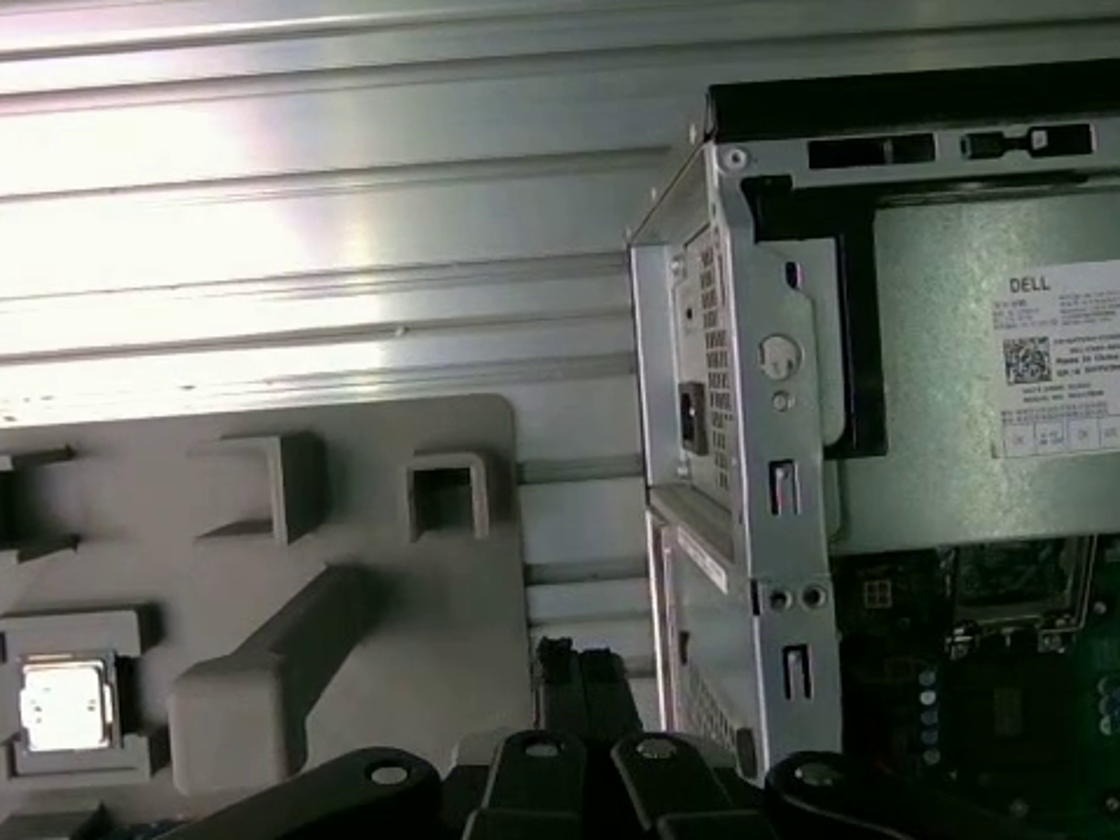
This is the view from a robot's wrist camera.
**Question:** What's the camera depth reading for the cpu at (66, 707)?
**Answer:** 34.4 cm.

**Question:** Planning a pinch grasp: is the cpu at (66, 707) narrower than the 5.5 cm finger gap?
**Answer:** Yes.

